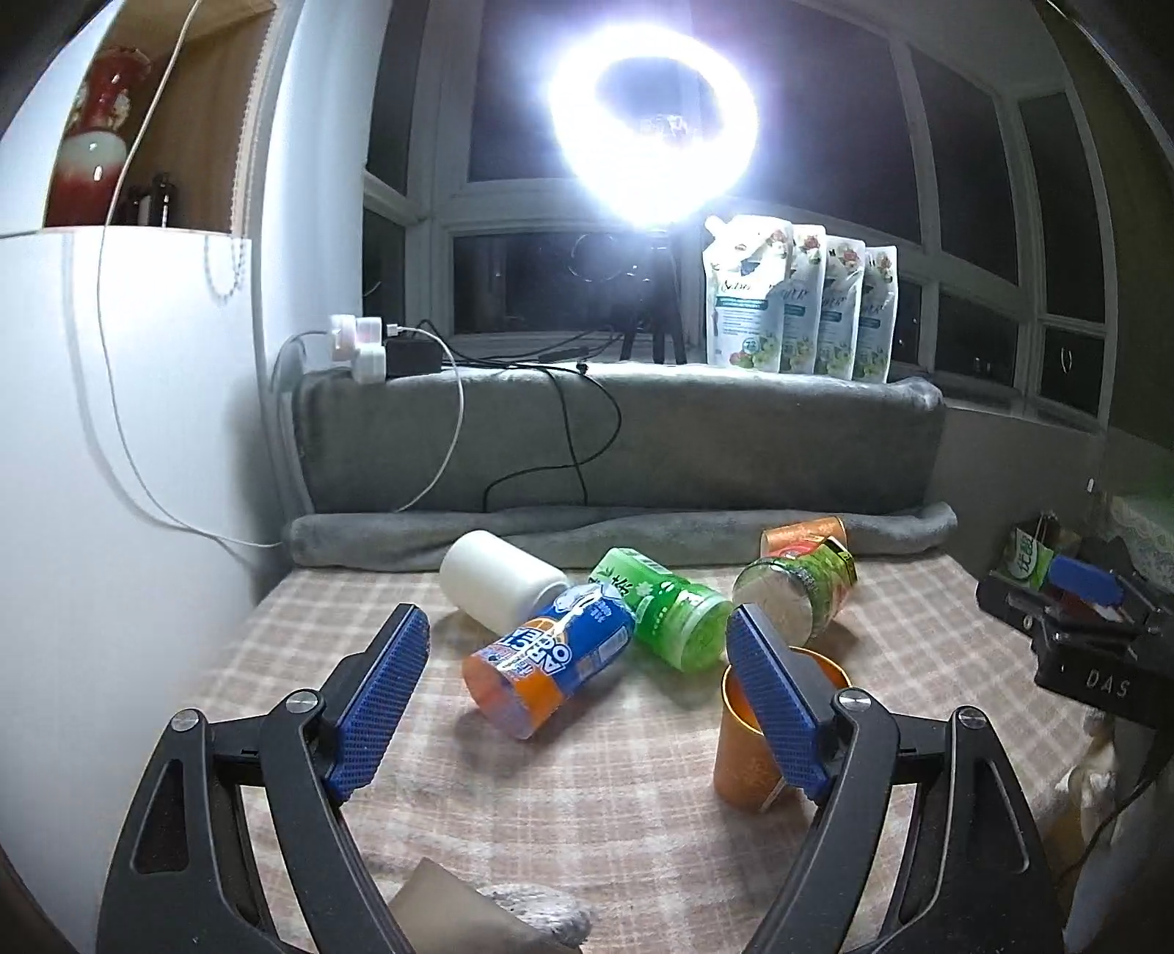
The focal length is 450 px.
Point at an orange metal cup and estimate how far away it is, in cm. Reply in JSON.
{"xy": [748, 776], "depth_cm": 18.7}
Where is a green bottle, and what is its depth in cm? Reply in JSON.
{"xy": [682, 617], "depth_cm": 30.0}
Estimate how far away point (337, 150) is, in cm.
48.3
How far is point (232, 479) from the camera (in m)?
0.392
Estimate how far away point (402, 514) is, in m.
0.469
